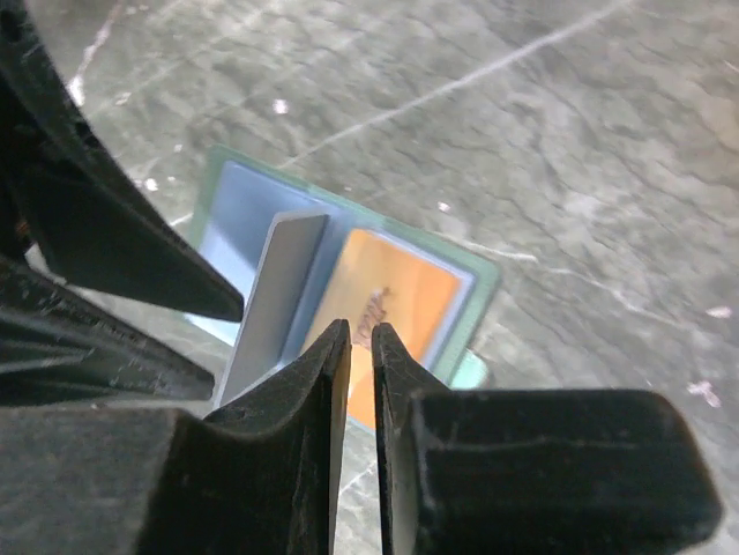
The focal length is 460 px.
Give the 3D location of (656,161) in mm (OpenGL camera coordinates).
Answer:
(110, 45, -178)

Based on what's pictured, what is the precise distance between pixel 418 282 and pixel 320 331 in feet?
0.194

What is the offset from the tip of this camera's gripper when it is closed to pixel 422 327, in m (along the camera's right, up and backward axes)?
(0.024, -0.009, -0.068)

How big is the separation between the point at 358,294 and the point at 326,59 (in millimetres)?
115

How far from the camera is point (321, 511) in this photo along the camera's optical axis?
0.088 metres

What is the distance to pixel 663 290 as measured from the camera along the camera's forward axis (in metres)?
0.183

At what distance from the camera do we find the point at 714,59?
0.551 ft

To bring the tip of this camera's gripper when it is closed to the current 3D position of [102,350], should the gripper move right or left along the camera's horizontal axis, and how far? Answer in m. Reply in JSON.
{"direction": "left", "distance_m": 0.075}

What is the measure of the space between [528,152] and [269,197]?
129 millimetres

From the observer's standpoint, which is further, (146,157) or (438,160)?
(146,157)

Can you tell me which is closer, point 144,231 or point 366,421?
point 144,231

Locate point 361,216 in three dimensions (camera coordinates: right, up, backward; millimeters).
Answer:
(-8, 28, -221)

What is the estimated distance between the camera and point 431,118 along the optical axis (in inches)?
8.07

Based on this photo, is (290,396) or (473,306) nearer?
(290,396)

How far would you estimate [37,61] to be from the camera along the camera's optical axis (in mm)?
129

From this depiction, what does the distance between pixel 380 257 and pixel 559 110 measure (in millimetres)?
101

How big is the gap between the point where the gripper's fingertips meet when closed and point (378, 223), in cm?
8.1

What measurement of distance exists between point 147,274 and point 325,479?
0.113m

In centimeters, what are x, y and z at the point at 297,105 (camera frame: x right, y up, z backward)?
(-4.0, 8.4, -22.6)

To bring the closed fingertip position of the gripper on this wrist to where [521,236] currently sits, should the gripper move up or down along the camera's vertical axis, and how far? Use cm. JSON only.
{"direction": "up", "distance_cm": 3.3}

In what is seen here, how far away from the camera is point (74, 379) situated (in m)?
0.133

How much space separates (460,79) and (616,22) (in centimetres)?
6.3

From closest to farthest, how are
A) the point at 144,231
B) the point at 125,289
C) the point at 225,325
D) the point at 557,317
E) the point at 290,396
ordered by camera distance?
the point at 290,396, the point at 144,231, the point at 125,289, the point at 557,317, the point at 225,325

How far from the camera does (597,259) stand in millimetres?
189

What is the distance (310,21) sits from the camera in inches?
8.60

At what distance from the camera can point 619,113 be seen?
0.591ft

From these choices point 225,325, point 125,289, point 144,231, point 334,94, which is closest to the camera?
point 144,231
